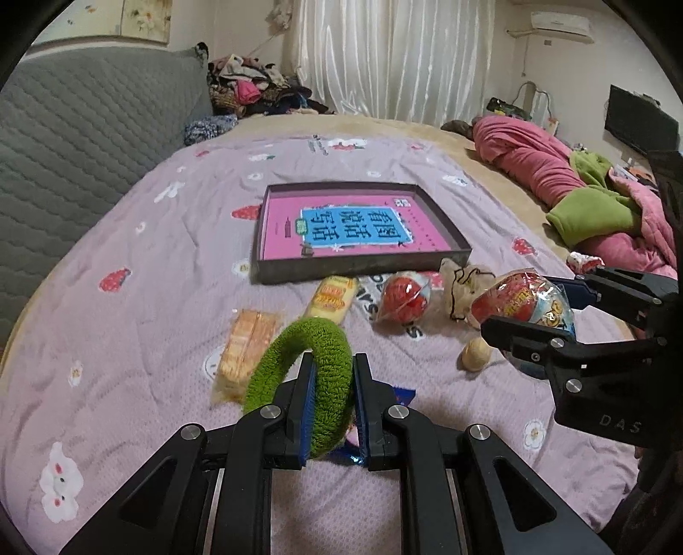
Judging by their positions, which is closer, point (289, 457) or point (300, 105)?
point (289, 457)

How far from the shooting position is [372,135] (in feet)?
3.14

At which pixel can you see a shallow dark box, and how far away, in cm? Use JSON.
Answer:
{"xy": [363, 265], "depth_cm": 33.5}

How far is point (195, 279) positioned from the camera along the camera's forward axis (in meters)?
0.31

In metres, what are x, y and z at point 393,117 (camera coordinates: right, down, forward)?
(0.574, -1.787, 2.221)

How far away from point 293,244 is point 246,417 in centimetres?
32.3

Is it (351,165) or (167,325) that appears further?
(351,165)

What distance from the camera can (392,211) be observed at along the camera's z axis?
46.3cm

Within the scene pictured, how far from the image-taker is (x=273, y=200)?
46.8 cm

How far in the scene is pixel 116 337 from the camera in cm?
22.6

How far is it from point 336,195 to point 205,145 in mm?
642

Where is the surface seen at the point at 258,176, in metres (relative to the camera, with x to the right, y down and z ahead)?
(-0.177, -0.260, 0.534)

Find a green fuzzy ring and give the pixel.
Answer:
(298, 358)

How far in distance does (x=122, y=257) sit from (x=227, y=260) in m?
0.20

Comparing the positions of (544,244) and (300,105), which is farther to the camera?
(300,105)

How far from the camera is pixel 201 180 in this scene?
530 mm

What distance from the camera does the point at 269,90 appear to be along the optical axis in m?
1.40

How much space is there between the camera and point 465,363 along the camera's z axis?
9.08 inches

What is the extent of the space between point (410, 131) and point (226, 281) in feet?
4.20
